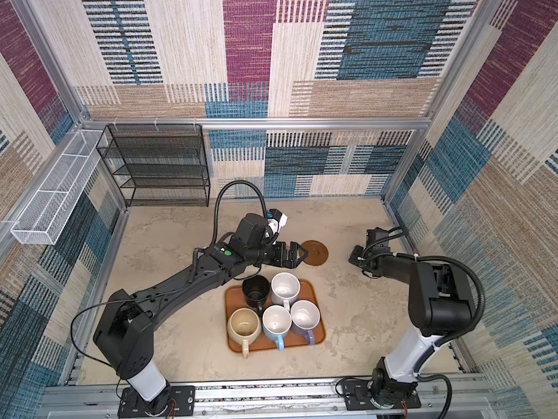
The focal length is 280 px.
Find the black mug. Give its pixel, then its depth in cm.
(256, 288), 89.6 cm
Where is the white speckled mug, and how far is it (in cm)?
(285, 286), 92.8 cm
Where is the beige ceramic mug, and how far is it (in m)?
(244, 324), 0.866 m
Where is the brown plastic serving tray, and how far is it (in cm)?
(261, 316), 78.9 cm
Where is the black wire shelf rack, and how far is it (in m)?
(152, 165), 1.115 m
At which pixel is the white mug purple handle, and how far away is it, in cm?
(305, 315), 86.6 cm
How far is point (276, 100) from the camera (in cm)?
92.0
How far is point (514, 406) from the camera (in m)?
0.704
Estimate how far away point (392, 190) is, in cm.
121.7
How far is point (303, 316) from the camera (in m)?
0.875
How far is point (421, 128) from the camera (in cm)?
97.6
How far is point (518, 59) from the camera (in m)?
0.655
